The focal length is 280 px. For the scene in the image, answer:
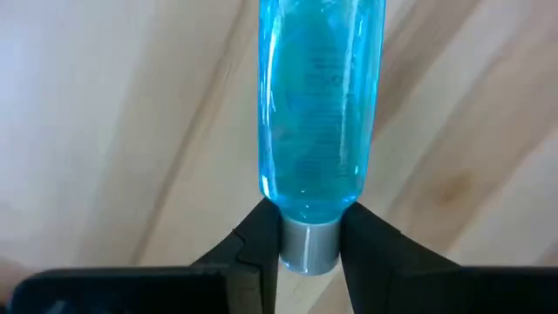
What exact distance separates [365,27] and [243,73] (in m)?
0.065

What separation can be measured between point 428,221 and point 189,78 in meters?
0.138

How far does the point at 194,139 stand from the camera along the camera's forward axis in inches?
5.30

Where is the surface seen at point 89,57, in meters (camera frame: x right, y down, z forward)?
(-0.085, -0.046, 0.124)

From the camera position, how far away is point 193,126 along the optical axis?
133 mm

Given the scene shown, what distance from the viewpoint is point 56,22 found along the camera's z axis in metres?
0.120

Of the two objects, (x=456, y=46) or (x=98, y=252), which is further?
(x=98, y=252)

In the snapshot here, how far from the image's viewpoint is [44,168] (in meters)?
0.139

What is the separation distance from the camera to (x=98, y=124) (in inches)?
5.22

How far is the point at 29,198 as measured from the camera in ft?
0.471

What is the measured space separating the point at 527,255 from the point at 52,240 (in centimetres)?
25.7

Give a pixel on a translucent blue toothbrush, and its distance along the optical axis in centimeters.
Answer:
(320,104), 7.8 centimeters

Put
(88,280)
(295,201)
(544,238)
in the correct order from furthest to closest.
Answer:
(544,238) > (295,201) > (88,280)

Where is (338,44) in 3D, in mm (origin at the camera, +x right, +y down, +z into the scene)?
(15, -30, 73)

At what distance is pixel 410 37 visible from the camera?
121mm

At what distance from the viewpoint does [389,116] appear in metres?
0.131

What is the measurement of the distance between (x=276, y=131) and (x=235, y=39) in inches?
2.44

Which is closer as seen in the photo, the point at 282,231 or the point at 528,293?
the point at 528,293
